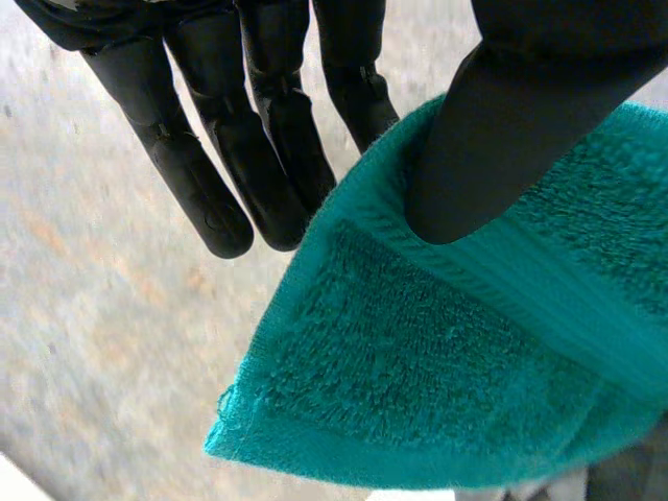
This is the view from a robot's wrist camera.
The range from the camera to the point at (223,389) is 57.0 cm.
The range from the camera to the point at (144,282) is 55.9 cm.
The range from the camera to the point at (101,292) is 54.9 cm.
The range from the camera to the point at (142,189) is 56.3 cm.
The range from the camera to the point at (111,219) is 55.5 cm.
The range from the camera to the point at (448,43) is 67.0 cm.
